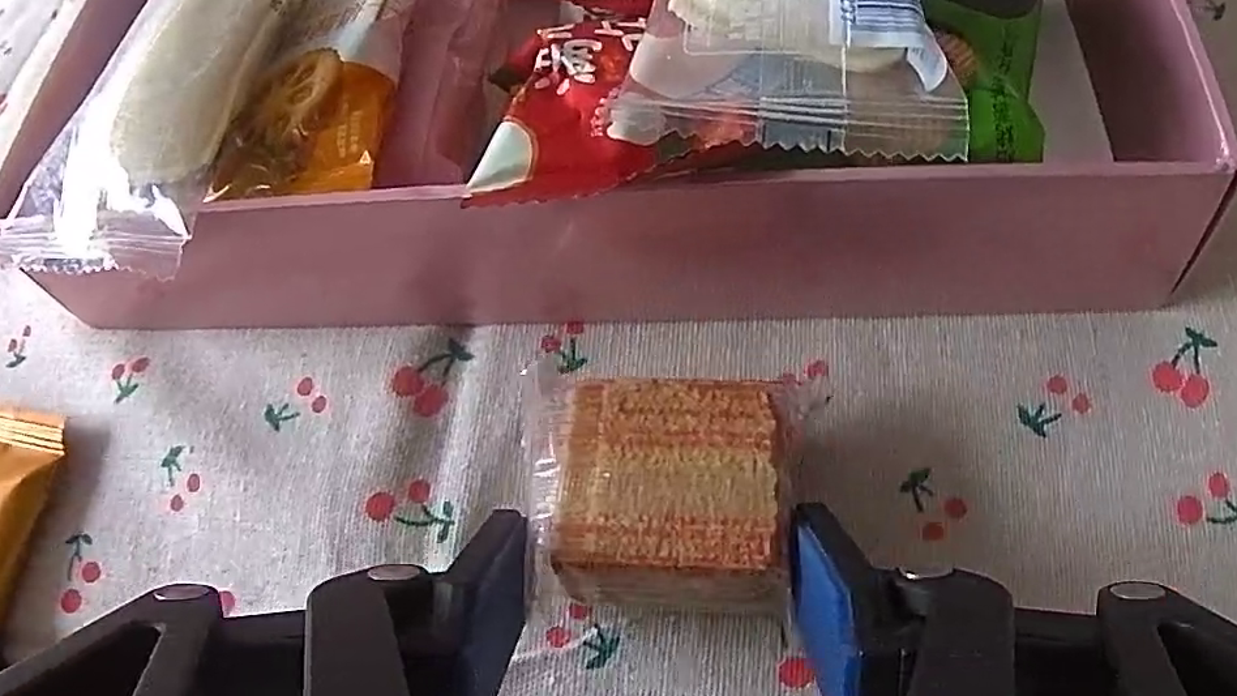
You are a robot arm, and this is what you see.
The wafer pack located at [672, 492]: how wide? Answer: around 3.6 centimeters
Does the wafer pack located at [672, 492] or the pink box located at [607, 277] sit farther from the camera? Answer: the pink box
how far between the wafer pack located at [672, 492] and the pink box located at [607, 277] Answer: around 5.5 centimeters
